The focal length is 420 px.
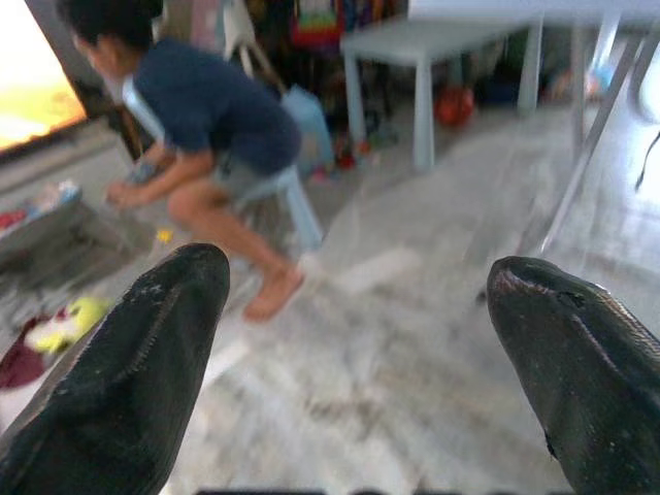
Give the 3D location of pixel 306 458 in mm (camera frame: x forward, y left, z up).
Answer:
(879, 54, -445)

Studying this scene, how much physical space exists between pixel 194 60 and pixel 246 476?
3.159ft

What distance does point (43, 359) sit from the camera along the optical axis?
46.87 inches

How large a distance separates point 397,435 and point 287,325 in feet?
1.376

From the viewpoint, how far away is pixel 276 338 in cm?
112.8

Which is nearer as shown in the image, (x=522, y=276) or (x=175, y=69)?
(x=522, y=276)

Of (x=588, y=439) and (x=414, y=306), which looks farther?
(x=414, y=306)

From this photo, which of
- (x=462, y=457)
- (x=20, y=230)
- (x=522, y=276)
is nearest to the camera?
(x=522, y=276)

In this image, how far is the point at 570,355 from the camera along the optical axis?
7.0cm

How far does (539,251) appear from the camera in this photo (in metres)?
1.103

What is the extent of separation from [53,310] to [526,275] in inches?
62.56

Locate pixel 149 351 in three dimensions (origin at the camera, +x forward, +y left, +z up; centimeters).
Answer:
(6.4, 2.8, -1.6)

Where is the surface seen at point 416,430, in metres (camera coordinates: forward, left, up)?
(0.889, -0.177, -0.390)

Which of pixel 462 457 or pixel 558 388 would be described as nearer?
pixel 558 388

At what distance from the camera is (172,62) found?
1003 millimetres

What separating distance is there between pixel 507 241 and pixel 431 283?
0.294m

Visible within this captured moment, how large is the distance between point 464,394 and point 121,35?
3.691 ft

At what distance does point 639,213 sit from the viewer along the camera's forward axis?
1274 millimetres

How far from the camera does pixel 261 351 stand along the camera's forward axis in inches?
43.38

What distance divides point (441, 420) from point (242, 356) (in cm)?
51.7

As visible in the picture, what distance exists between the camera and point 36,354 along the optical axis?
3.941ft

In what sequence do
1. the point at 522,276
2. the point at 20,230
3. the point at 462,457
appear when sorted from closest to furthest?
the point at 522,276 < the point at 462,457 < the point at 20,230

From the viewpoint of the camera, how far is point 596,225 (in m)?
1.259
